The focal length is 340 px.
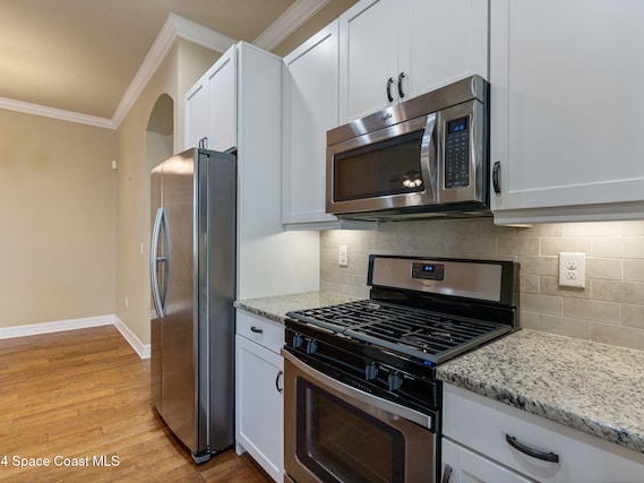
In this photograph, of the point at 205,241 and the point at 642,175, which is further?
the point at 205,241

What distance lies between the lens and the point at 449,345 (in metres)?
1.03

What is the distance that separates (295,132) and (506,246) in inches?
48.5

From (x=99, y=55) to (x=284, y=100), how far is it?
2.30m

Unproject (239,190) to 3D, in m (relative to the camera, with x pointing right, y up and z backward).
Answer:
(-0.46, 0.29, -1.91)

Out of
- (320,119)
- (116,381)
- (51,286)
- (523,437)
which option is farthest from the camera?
(51,286)

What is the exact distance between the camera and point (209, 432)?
6.08 feet

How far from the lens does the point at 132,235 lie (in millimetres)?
3992

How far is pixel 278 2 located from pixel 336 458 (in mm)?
2747

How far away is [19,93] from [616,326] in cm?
564

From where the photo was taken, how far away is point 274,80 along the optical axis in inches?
79.0

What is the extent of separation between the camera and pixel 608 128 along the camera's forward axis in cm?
88

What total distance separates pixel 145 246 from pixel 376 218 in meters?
2.84

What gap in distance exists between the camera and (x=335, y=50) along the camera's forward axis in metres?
1.66

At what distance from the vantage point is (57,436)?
2136 millimetres

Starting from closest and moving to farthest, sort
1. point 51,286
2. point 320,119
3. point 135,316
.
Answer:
point 320,119 < point 135,316 < point 51,286

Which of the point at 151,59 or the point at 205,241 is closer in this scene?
the point at 205,241

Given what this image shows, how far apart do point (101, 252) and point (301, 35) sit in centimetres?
416

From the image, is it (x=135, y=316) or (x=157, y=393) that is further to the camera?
(x=135, y=316)

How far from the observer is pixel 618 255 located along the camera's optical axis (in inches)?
42.6

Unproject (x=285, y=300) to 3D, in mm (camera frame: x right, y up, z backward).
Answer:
(-203, -333, -1917)

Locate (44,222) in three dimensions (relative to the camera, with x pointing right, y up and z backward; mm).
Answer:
(-3588, 250, -4449)

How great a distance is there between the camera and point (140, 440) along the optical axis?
2080 mm
